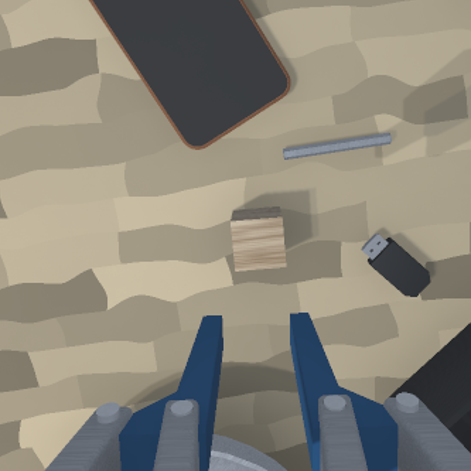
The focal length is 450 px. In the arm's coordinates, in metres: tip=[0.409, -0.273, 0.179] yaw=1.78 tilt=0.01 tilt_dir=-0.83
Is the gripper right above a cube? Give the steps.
Cube: at (258, 238)
Going straight down, the gripper lands at: (256, 238)
Gap right in the image ≈ 0.001 m
Gap up in the image ≈ 0.001 m
Image right, in the arm's axes = (cos(yaw), sin(yaw)) = (cos(1.78), sin(1.78)) = (-0.208, 0.978)
Image up, in the arm's axes = (-sin(yaw), cos(yaw)) = (-0.978, -0.208)
Move = gap right × image right + gap up × image up = 0.001 × (-0.208, 0.978) + 0.001 × (-0.978, -0.208) = (-0.001, 0.001) m
Target = tip + move = (0.409, -0.273) + (-0.001, 0.001) = (0.408, -0.272) m
Length of the move = √((-0.001)² + 0.001²) = 0.001 m
Lined up (within 0.02 m)? 0.001 < 0.02, so yes
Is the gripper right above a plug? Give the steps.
Plug: at (396, 265)
Going straight down, the gripper lands at: (256, 238)
Gap right in the image ≈ 0.084 m
Gap up in the image ≈ -0.024 m
Image right, in the arm's axes = (cos(yaw), sin(yaw)) = (cos(1.78), sin(1.78)) = (-0.208, 0.978)
Image up, in the arm's axes = (-sin(yaw), cos(yaw)) = (-0.978, -0.208)
Move = gap right × image right + gap up × image up = 0.084 × (-0.208, 0.978) + (-0.024) × (-0.978, -0.208) = (0.006, 0.087) m
Target = tip + move = (0.409, -0.273) + (0.006, 0.087) = (0.415, -0.186) m
Length of the move = √(0.006² + 0.087²) = 0.087 m
Lined up (within 0.02 m)? 0.087 ≥ 0.02, so no
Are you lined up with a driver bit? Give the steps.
Driver bit: at (337, 146)
Going straight down, the gripper lands at: (256, 238)
Gap right in the image ≈ 0.049 m
Gap up in the image ≈ 0.048 m
Image right, in the arm's axes = (cos(yaw), sin(yaw)) = (cos(1.78), sin(1.78)) = (-0.208, 0.978)
Image up, in the arm's axes = (-sin(yaw), cos(yaw)) = (-0.978, -0.208)
Move = gap right × image right + gap up × image up = 0.049 × (-0.208, 0.978) + 0.048 × (-0.978, -0.208) = (-0.057, 0.038) m
Target = tip + move = (0.409, -0.273) + (-0.057, 0.038) = (0.352, -0.235) m
Length of the move = √((-0.057)² + 0.038²) = 0.069 m
Lined up (within 0.02 m)? 0.069 ≥ 0.02, so no
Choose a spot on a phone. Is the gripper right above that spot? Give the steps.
Phone: at (169, 3)
Going straight down, the gripper lands at: (256, 238)
Gap right in the image ≈ -0.044 m
Gap up in the image ≈ 0.130 m
Image right, in the arm's axes = (cos(yaw), sin(yaw)) = (cos(1.78), sin(1.78)) = (-0.208, 0.978)
Image up, in the arm's axes = (-sin(yaw), cos(yaw)) = (-0.978, -0.208)
Move = gap right × image right + gap up × image up = -0.044 × (-0.208, 0.978) + 0.130 × (-0.978, -0.208) = (-0.118, -0.070) m
Target = tip + move = (0.409, -0.273) + (-0.118, -0.070) = (0.291, -0.343) m
Length of the move = √((-0.118)² + (-0.070)²) = 0.137 m
Lined up (within 0.02 m)? 0.137 ≥ 0.02, so no
